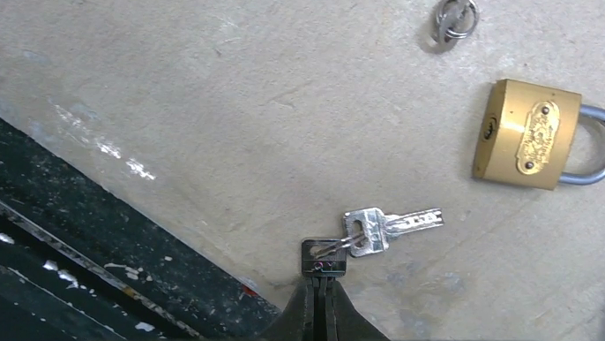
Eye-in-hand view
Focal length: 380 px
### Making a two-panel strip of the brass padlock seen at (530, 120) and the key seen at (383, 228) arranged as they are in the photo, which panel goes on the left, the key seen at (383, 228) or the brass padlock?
the key

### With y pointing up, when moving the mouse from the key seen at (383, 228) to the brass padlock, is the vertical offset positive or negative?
positive

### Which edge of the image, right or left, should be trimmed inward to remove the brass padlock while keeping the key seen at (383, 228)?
right

